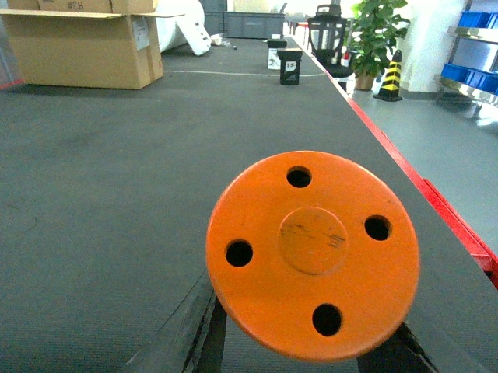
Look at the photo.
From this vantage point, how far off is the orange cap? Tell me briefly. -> I'd say 6.7 centimetres.
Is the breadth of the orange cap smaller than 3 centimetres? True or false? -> False
